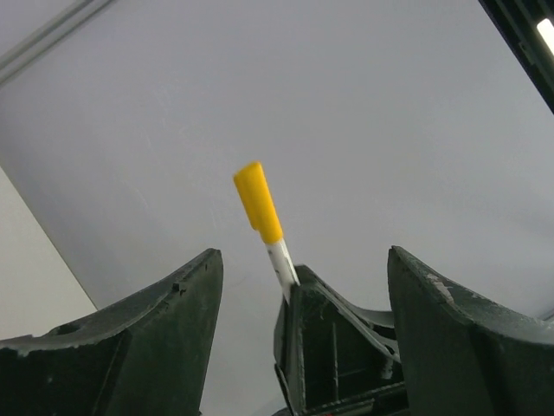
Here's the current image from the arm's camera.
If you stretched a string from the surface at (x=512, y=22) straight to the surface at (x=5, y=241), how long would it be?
112.5 inches
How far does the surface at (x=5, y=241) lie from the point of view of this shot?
25.5 inches
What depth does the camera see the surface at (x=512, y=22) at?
90.2 inches
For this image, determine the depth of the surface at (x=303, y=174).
29.3 inches
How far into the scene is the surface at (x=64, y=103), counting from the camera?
31.5 inches
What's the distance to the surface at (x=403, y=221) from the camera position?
28.5 inches
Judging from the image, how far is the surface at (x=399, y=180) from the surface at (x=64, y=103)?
27.4 inches
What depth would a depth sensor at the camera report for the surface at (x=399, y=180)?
28.4 inches
